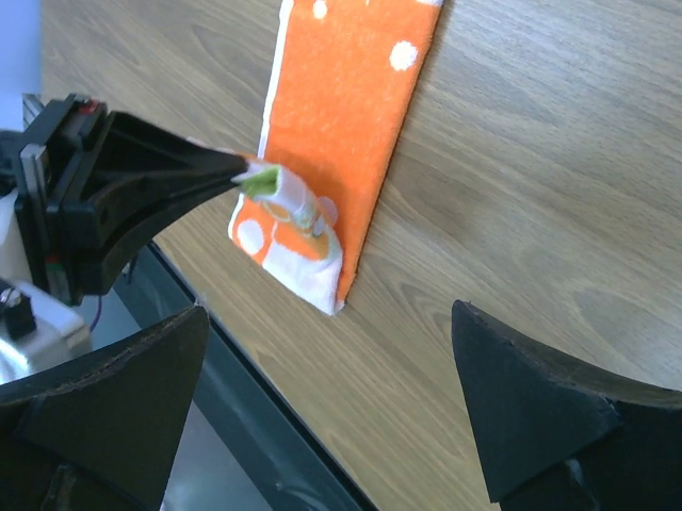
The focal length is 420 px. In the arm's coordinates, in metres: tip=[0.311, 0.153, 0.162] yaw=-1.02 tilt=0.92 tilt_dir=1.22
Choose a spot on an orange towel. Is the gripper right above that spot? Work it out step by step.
Orange towel: pixel (348, 55)
Where the gripper would land: (478, 254)
Gap right in the picture: about -0.087 m
Gap up in the picture: about 0.122 m
Picture right, in the arm's axes = (cos(yaw), sin(yaw)) = (cos(-1.02), sin(-1.02)) = (0.523, -0.852)
Picture up, in the arm's axes = (-sin(yaw), cos(yaw)) = (0.852, 0.523)
Move = gap right * picture right + gap up * picture up = -0.087 * (0.523, -0.852) + 0.122 * (0.852, 0.523) = (0.058, 0.138) m
Target = tip + move = (0.311, 0.153) + (0.058, 0.138) = (0.369, 0.291) m
Distance to move = sqrt(0.058^2 + 0.138^2) = 0.150 m
Lined up (within 0.02 m)? 0.150 >= 0.02, so no
